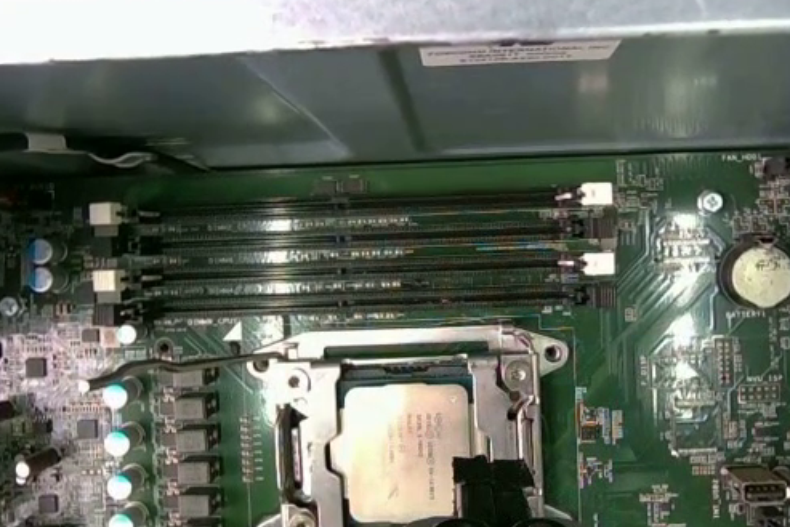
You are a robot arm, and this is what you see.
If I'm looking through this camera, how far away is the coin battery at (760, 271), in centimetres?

19.7 cm

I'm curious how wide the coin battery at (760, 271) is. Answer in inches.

0.9 in

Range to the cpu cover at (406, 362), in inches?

7.9 in

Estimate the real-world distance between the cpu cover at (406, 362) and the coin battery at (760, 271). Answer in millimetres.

115 mm

